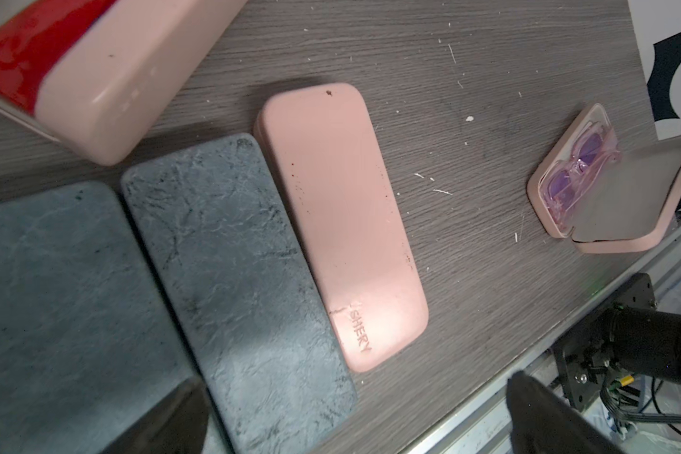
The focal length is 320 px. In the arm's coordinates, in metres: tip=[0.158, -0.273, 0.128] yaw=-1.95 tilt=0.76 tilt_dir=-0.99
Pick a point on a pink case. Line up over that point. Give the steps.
Pink case: at (314, 128)
Going straight down, the gripper lands at: (280, 342)
Gap right in the picture ≈ 0.018 m
Gap up in the picture ≈ 0.109 m
Picture right, in the arm's axes = (cos(yaw), sin(yaw)) = (cos(-1.95), sin(-1.95)) = (-0.370, -0.929)
Picture up, in the arm's axes = (-sin(yaw), cos(yaw)) = (0.929, -0.370)
Move = gap right × picture right + gap up × picture up = 0.018 × (-0.370, -0.929) + 0.109 × (0.929, -0.370) = (0.095, -0.057) m
Goal = tip + move = (0.158, -0.273) + (0.095, -0.057) = (0.253, -0.330) m
Length of the move = √(0.095² + (-0.057)²) = 0.111 m
Lined up already (within 0.02 m)? 0.111 ≥ 0.02, so no
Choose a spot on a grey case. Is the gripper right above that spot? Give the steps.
Grey case: at (203, 200)
Going straight down, the gripper lands at: (280, 342)
Gap right in the picture ≈ -0.039 m
Gap up in the picture ≈ 0.065 m
Picture right, in the arm's axes = (cos(yaw), sin(yaw)) = (cos(-1.95), sin(-1.95)) = (-0.370, -0.929)
Picture up, in the arm's axes = (-sin(yaw), cos(yaw)) = (0.929, -0.370)
Move = gap right × picture right + gap up × picture up = -0.039 × (-0.370, -0.929) + 0.065 × (0.929, -0.370) = (0.075, 0.012) m
Goal = tip + move = (0.158, -0.273) + (0.075, 0.012) = (0.233, -0.261) m
Length of the move = √(0.075² + 0.012²) = 0.076 m
Lined up (within 0.02 m)? 0.076 ≥ 0.02, so no
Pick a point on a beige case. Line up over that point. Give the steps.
Beige case: at (625, 210)
Going straight down, the gripper lands at: (280, 342)
Gap right in the picture ≈ 0.326 m
Gap up in the picture ≈ 0.082 m
Picture right, in the arm's axes = (cos(yaw), sin(yaw)) = (cos(-1.95), sin(-1.95)) = (-0.370, -0.929)
Picture up, in the arm's axes = (-sin(yaw), cos(yaw)) = (0.929, -0.370)
Move = gap right × picture right + gap up × picture up = 0.326 × (-0.370, -0.929) + 0.082 × (0.929, -0.370) = (-0.044, -0.333) m
Goal = tip + move = (0.158, -0.273) + (-0.044, -0.333) = (0.114, -0.606) m
Length of the move = √((-0.044)² + (-0.333)²) = 0.336 m
Lined up already (within 0.02 m)? 0.336 ≥ 0.02, so no
